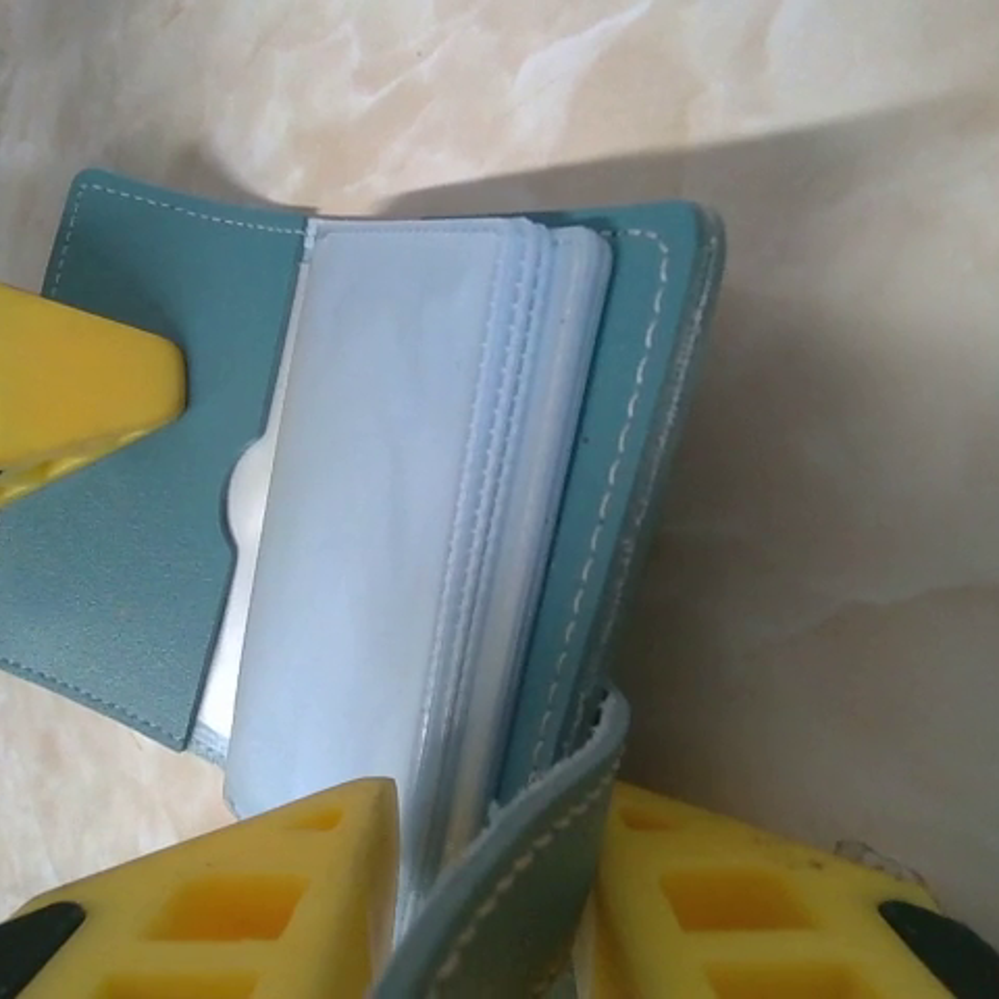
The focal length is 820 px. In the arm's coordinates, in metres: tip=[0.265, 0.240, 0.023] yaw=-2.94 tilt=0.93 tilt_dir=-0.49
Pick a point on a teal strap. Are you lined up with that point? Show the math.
Teal strap: at (521, 854)
Spot straight below the gripper: (484, 817)
Offset right in the image ≈ 0.021 m
Offset up in the image ≈ 0.005 m (as if seen from straight overhead; perspective puts the point's pixel below the landing spot)
Image right, in the arm's axes = (cos(yaw), sin(yaw)) = (cos(-2.94), sin(-2.94)) = (-0.980, -0.200)
Image up, in the arm's axes = (-sin(yaw), cos(yaw)) = (0.200, -0.980)
Move = offset right × image right + offset up × image up = 0.021 × (-0.980, -0.200) + 0.005 × (0.200, -0.980) = (-0.020, -0.009) m
Goal = tip + move = (0.265, 0.240) + (-0.020, -0.009) = (0.245, 0.231) m
Distance to move = √((-0.020)² + (-0.009)²) = 0.022 m
Lined up (within 0.02 m)? 0.022 ≥ 0.02, so no
